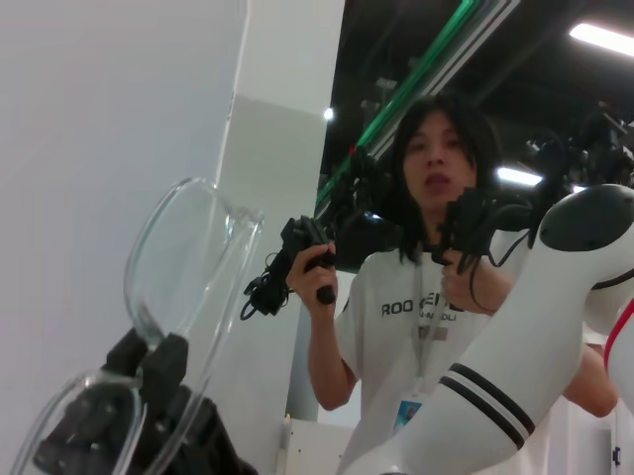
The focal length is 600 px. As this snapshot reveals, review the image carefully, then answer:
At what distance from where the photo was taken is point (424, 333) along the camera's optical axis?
3.463ft

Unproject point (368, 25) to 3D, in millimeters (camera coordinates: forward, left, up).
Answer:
(4401, -420, 1567)

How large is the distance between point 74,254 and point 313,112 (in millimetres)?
1394

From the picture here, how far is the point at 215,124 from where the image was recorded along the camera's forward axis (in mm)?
852

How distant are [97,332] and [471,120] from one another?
73.1 centimetres

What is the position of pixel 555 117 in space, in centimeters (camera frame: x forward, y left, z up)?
(491.5, -197.8, 100.0)

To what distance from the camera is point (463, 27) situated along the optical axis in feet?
10.515

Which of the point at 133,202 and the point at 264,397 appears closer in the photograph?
the point at 133,202

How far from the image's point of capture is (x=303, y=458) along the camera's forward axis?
5.680ft

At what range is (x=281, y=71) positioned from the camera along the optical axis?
203.7cm

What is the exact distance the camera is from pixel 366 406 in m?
1.088

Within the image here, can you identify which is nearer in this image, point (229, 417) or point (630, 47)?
point (229, 417)

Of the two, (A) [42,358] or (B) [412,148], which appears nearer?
(A) [42,358]

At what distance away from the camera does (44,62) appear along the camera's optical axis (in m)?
0.790

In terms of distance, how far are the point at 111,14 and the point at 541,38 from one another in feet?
11.426

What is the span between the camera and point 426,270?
43.72 inches

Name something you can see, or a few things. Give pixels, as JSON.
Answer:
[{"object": "person", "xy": [436, 297]}, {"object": "curved transparent lens", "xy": [187, 262]}]

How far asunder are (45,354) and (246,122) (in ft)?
4.441
